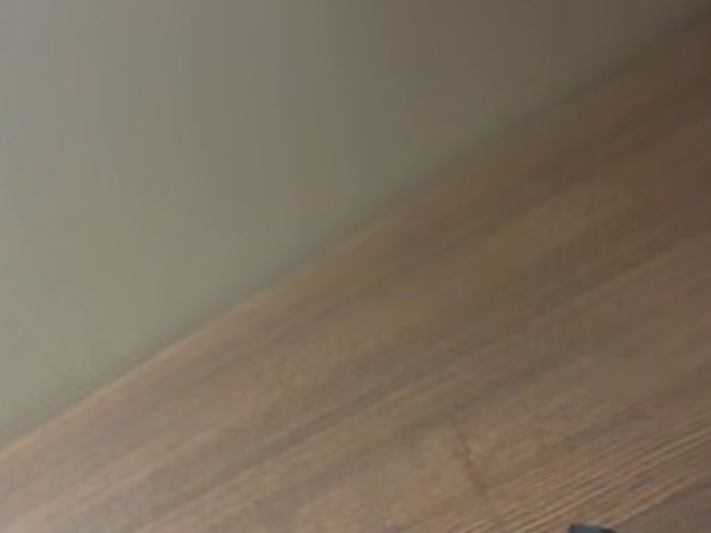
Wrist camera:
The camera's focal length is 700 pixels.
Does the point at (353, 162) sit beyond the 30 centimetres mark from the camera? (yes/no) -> Yes.
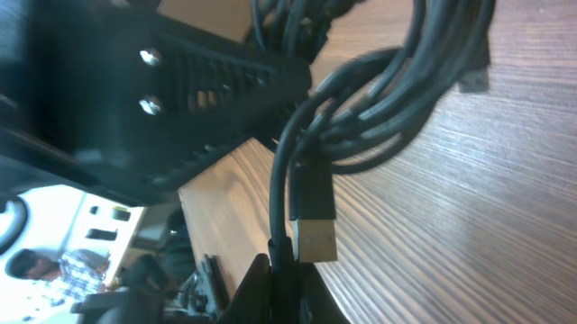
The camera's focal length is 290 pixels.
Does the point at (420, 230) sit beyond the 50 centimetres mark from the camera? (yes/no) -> No.
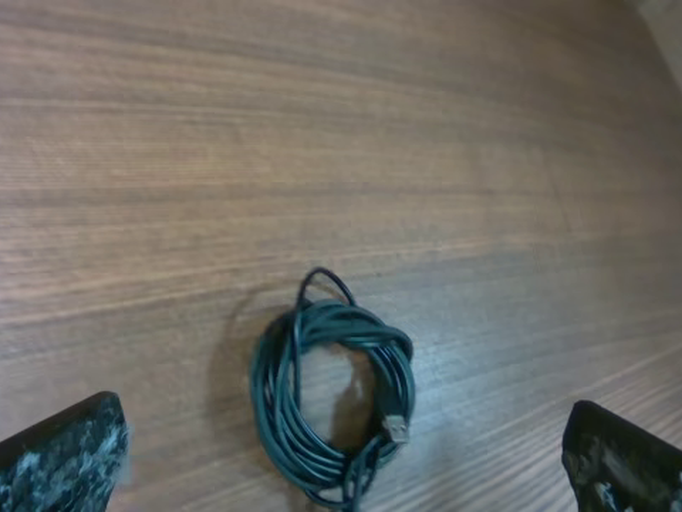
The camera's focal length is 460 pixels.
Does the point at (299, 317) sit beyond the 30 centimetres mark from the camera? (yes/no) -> No.
